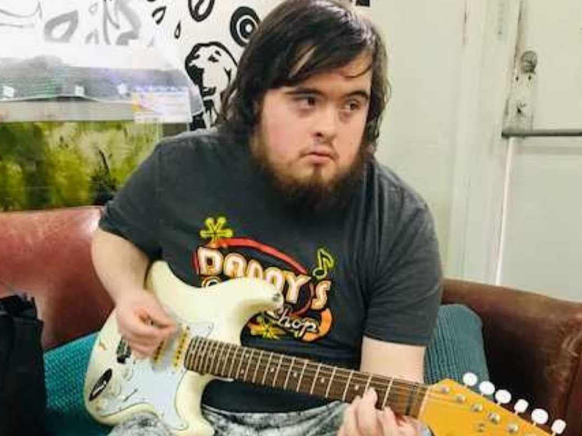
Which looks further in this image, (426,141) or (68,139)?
(426,141)

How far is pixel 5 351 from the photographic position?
118 centimetres

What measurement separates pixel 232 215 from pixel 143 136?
92 centimetres

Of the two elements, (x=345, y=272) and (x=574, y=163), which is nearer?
(x=345, y=272)

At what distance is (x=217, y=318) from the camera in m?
1.16

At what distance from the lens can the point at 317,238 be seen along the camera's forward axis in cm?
117

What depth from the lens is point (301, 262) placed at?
1158 millimetres

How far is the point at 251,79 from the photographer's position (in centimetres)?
121

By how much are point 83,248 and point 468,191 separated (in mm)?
1423

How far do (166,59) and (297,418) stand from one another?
1.23 meters

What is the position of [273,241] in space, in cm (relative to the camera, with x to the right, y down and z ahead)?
(-3, 4, 118)

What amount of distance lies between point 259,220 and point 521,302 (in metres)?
0.61

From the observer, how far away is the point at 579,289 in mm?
2206

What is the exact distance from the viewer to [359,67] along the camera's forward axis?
1.10m

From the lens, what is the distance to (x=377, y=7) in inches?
97.5

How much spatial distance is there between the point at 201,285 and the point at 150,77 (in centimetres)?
91

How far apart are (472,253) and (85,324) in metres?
1.47

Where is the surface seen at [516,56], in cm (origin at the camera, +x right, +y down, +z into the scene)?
(79, -57, 231)

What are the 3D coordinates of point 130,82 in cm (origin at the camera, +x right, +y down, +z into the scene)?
(-46, -39, 188)

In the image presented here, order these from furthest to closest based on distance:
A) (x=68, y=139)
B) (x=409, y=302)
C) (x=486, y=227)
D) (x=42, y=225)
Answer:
(x=486, y=227) → (x=68, y=139) → (x=42, y=225) → (x=409, y=302)

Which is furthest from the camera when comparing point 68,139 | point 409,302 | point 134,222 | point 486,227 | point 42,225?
point 486,227

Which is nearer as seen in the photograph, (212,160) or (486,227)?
(212,160)

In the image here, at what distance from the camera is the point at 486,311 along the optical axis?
1.45 metres
